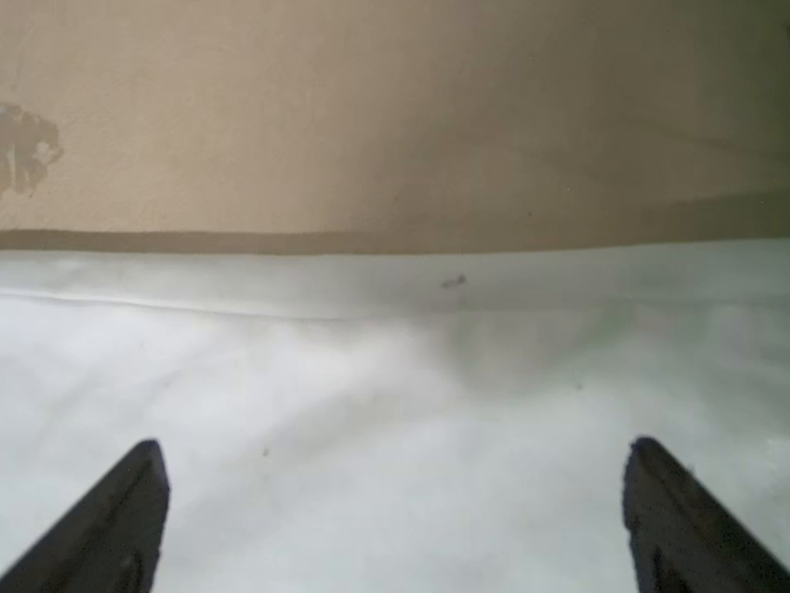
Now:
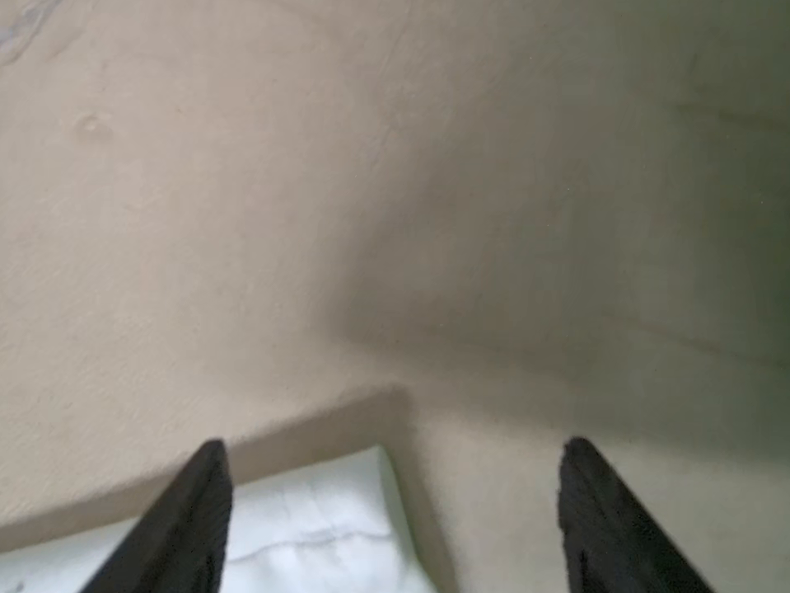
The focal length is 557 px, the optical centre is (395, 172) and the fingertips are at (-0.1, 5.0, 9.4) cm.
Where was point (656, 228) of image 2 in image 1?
[669, 45]
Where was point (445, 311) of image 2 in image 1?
[486, 123]
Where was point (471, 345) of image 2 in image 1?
[509, 150]
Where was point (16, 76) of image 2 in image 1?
out of view
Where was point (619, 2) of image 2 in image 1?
out of view
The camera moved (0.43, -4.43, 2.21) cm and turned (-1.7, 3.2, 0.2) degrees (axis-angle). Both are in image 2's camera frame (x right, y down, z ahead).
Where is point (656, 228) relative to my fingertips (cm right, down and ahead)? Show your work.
Match in image 1: (669, 45)
Lens distortion: small
Without the rotation = (669, 45) rotated by (1.7, -3.2, -0.2) degrees = (633, 30)
Disparity in y = 30 - 228 = -198 px
Pixels from centre = 30 - 172 = -142 px
Depth = (focal length * move down - pixels from centre * move ahead) / disparity = (557 * (-4.43) - (-142) * 2.21) / (-198) = (-2467.51 - (-313.82)) / (-198) = -2153.69 / (-198) = 10.9 cm
Right of the camera = (x - centre x) * depth / focal length = (656 - 395) * 10.9 / 557 = 5.1 cm
Down from the camera = (y - centre y) * depth / focal length = (228 - 172) * 10.9 / 557 = 1.1 cm
Offset = (right, down, depth) - fingertips = (5.1, 1.1, 10.9) - (-0.1, 5.0, 9.4) = (5.2, -3.9, 1.5) cm
Between the fingers? no
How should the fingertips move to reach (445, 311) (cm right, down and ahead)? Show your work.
Match in image 1: (486, 123)
Lens distortion: small
Without the rotation = (486, 123) rotated by (1.7, -3.2, -0.2) degrees = (454, 106)
Disparity in y = 106 - 311 = -205 px
Pixels from centre = 106 - 172 = -66 px
Depth = (focal length * move down - pixels from centre * move ahead) / disparity = (557 * (-4.43) - (-66) * 2.21) / (-205) = (-2467.51 - (-145.86)) / (-205) = -2321.65 / (-205) = 11.3 cm
Right of the camera ~ 1.0 cm
Down from the camera ~ 2.6 cm
Offset = (right, down, depth) - fingertips = (1.0, 2.6, 11.3) - (-0.1, 5.0, 9.4) = (1.1, -2.4, 1.9) cm
Between the fingers? no
